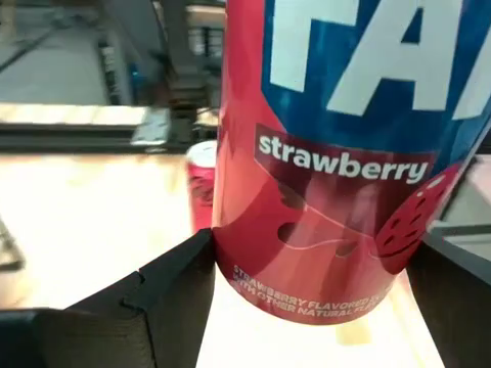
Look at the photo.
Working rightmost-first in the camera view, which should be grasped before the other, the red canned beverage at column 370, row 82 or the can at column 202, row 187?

The red canned beverage.

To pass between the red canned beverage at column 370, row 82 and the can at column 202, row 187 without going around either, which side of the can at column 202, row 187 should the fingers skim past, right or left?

Right.

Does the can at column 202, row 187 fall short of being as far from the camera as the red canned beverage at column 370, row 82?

No.

